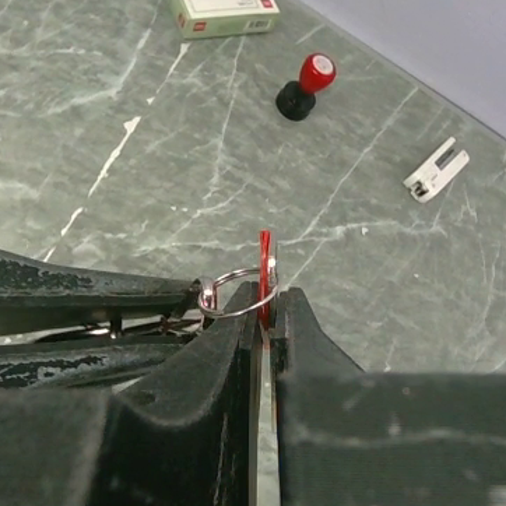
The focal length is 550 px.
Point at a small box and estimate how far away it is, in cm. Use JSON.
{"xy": [234, 3], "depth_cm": 59.3}
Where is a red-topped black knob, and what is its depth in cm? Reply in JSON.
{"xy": [295, 99], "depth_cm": 59.5}
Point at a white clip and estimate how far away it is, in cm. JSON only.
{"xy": [442, 167], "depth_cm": 65.5}
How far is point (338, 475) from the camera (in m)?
0.03
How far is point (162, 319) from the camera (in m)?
0.13
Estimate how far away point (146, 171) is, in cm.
51.0
